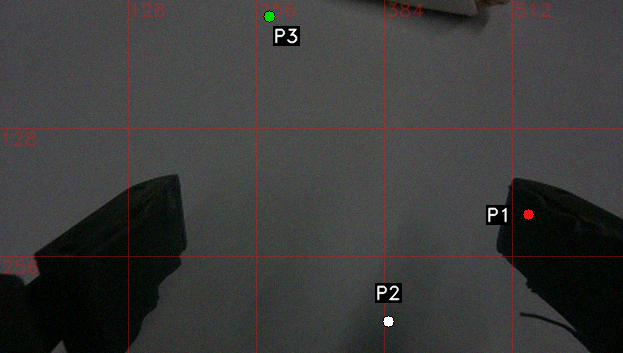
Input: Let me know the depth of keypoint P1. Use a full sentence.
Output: Along the camera's viewing axis, keypoint P1 is 8 cm out.
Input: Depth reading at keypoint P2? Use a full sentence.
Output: The z-distance from the camera to keypoint P2 is 12 cm.
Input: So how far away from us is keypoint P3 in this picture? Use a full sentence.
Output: The distance between the camera and keypoint P3 comes out to 24 cm.
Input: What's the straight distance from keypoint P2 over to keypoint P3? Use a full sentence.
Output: Keypoint P2 and keypoint P3 sit about 22 cm from each other.
